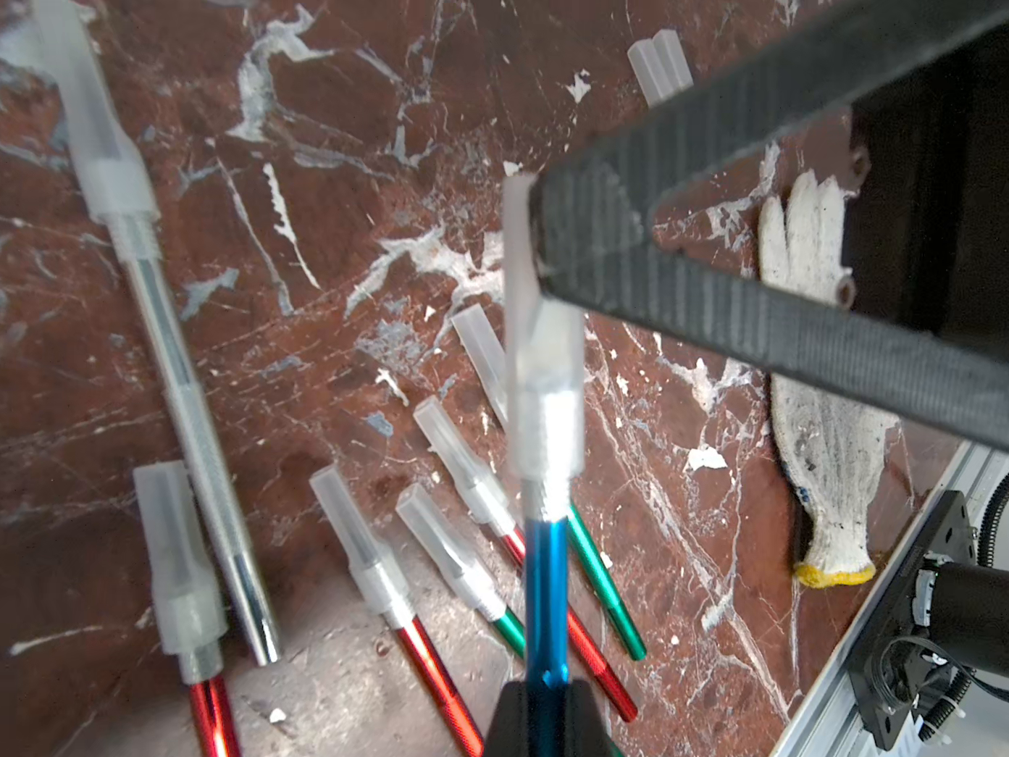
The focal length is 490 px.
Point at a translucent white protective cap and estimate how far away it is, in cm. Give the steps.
Pixel: (377, 574)
Opposite edges: (322, 469), (404, 626)
Size in the image = sqrt((404 - 322)^2 + (626 - 469)^2) = 177 px
Physical size ≈ 4.8 cm
Depth = focal length * physical size / size in the image = 490 * 4.8 / 177 = 13.3 cm
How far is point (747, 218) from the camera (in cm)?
25.5
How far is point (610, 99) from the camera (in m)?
0.203
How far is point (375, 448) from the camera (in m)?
0.145
